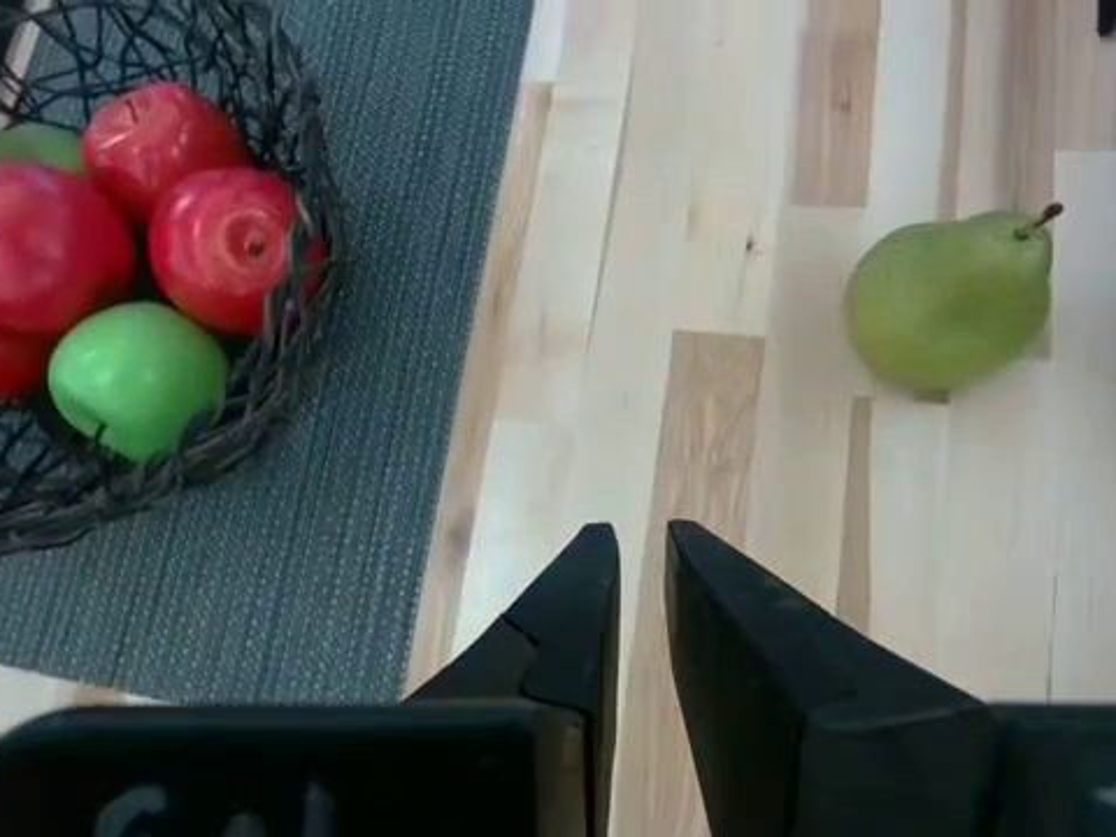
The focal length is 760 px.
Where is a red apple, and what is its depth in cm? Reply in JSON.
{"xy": [159, 136], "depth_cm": 38.0}
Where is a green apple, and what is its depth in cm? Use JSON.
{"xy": [138, 368], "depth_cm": 35.0}
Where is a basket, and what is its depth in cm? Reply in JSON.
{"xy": [5, 484], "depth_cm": 40.4}
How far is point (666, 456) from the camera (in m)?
0.376
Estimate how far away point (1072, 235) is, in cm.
36.4
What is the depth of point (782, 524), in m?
0.359
